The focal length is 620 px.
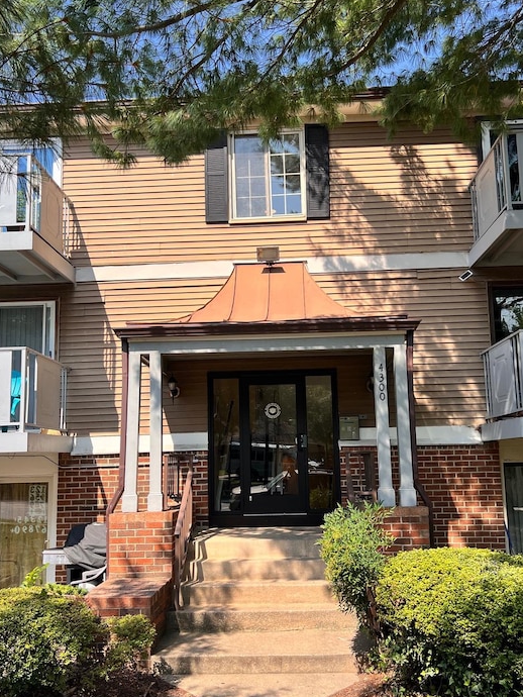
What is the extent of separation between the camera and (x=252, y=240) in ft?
30.8

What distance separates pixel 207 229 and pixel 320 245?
1.71 meters

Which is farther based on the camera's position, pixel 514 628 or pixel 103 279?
pixel 103 279

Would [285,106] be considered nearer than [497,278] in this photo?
Yes

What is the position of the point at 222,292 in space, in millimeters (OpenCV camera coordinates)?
(-544, -780, 8779)

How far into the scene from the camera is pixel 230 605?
21.1 ft

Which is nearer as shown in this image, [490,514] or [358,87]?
[358,87]

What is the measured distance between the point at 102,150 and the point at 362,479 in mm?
5407

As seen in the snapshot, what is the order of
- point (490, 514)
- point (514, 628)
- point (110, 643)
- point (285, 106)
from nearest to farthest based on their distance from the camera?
point (514, 628) → point (110, 643) → point (285, 106) → point (490, 514)

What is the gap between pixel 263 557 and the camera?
713cm

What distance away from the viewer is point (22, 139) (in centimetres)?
534

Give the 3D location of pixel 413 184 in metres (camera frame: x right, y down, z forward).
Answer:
(2.29, -2.47, 9.48)

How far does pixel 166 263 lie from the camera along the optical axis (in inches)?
370

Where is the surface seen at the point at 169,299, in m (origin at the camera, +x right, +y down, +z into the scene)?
(-1.37, -0.72, 9.28)

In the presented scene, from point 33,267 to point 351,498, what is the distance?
5355 mm

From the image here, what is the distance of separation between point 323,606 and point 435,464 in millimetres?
3140

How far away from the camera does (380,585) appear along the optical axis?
15.8 ft

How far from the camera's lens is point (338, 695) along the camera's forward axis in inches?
186

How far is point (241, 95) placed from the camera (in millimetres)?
6184

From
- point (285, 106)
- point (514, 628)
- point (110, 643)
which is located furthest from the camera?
point (285, 106)

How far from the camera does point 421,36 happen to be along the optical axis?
259 inches

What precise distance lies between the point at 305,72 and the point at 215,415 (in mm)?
4721

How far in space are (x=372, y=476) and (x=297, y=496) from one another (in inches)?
46.8
